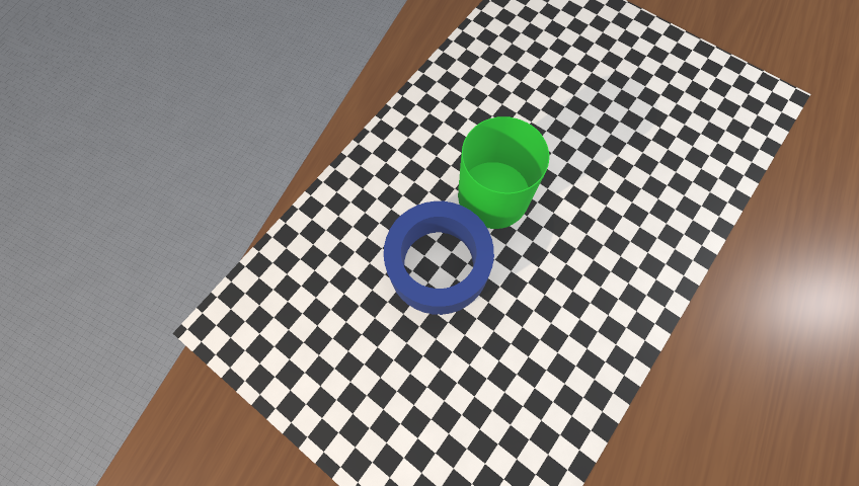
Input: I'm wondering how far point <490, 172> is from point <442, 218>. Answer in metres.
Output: 0.100
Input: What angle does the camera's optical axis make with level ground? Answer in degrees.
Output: 71
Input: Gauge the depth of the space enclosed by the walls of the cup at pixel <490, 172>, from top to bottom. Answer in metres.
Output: 0.088
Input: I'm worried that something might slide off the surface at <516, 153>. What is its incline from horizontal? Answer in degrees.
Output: 90
